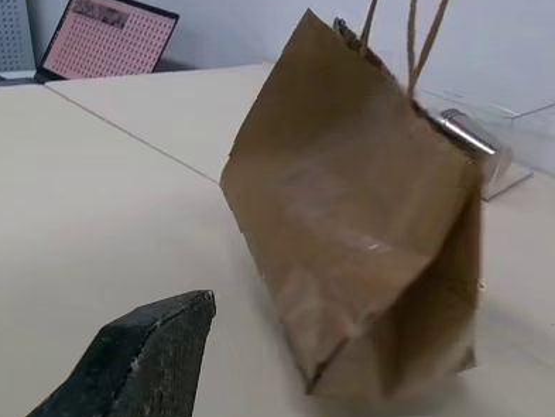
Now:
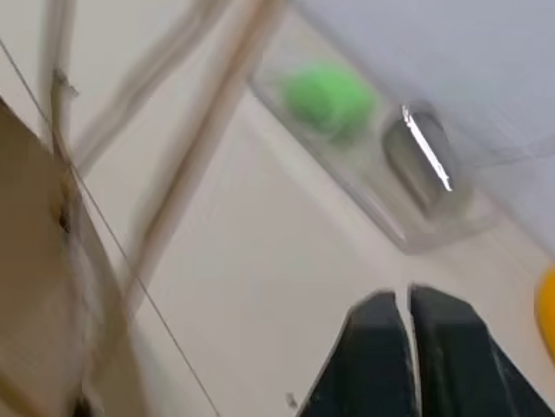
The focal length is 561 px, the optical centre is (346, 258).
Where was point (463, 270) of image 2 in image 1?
[526, 203]
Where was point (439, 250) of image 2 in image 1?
[503, 196]
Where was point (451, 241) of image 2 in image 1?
[507, 189]
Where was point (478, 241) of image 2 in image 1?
[525, 186]
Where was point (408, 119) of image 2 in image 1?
[443, 117]
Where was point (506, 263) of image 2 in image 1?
[552, 194]
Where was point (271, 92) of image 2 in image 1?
hidden
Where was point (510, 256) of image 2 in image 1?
[553, 190]
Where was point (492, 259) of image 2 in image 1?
[541, 194]
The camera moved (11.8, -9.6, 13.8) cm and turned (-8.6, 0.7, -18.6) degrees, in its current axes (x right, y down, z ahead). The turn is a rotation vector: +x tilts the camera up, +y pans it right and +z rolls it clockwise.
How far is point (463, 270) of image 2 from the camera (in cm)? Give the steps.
Match in image 1: (526, 203)
Lens distortion: small
Corrected for the turn = (526, 203) rotated by (8.6, -0.7, 18.6) degrees = (544, 179)
Disparity in y = 179 − 270 = -91 px
Pixels from centre = 179 − 258 = -79 px
Depth = (focal length × move down − pixels from centre × move ahead) / disparity = (561 × (-9.6) − (-79) × 13.8) / (-91) = (-5385.6 − (-1090.2)) / (-91) = -4295.4 / (-91) = 47.2 cm
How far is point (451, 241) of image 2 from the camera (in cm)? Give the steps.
Match in image 1: (507, 189)
Lens distortion: small
Corrected for the turn = (507, 189) rotated by (8.6, -0.7, 18.6) degrees = (531, 159)
Disparity in y = 159 − 241 = -82 px
Pixels from centre = 159 − 258 = -99 px
Depth = (focal length × move down − pixels from centre × move ahead) / disparity = (561 × (-9.6) − (-99) × 13.8) / (-82) = (-5385.6 − (-1366.2)) / (-82) = -4019.4 / (-82) = 49.0 cm
